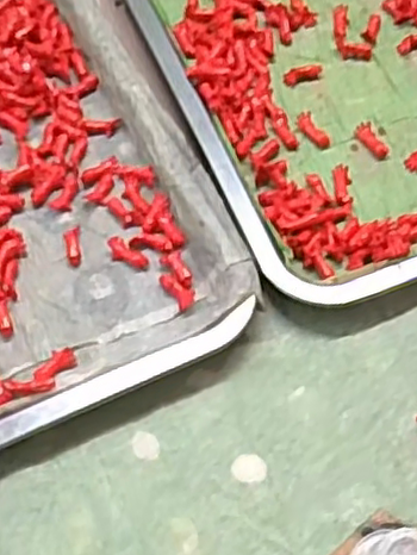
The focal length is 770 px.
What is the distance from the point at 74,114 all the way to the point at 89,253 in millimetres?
88

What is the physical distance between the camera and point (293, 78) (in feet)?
1.52

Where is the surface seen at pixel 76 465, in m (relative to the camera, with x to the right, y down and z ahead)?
(-0.061, 0.087, 0.351)

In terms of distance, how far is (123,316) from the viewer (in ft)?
1.27

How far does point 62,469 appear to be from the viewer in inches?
13.76

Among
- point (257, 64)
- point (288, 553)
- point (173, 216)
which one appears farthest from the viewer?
point (257, 64)

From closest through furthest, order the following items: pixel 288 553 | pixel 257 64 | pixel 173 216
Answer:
pixel 288 553 < pixel 173 216 < pixel 257 64

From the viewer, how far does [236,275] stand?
0.38 m

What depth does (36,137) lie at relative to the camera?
444 millimetres

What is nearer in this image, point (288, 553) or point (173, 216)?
point (288, 553)

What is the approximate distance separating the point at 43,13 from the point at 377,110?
208 millimetres

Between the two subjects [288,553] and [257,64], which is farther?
[257,64]

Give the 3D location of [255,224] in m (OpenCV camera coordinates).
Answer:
(0.024, -0.027, 0.394)

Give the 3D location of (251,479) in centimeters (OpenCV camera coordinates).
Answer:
(2.0, 9.3, 34.7)

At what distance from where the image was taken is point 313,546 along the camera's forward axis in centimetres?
33.1

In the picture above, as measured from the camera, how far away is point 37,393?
35.7cm

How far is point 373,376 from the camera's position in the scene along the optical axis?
1.222ft

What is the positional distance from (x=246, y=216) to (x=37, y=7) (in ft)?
0.66

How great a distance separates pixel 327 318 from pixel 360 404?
0.162ft

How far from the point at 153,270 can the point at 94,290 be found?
3.1cm

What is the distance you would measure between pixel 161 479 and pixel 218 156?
0.568 feet

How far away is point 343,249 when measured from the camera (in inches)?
15.76
